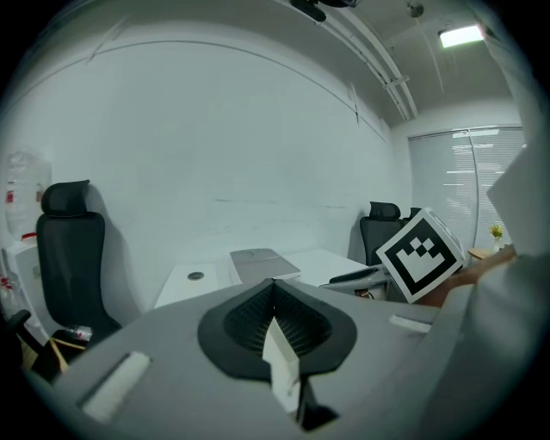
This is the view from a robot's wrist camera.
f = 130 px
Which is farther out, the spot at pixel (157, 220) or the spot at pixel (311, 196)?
The spot at pixel (311, 196) is further away.
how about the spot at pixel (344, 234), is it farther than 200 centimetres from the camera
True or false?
False
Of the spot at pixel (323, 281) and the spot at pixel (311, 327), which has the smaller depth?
The spot at pixel (311, 327) is the nearer one.
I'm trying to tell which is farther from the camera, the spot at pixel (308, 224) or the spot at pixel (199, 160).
The spot at pixel (308, 224) is deeper.
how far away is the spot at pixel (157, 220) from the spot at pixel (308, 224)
~84.5 centimetres
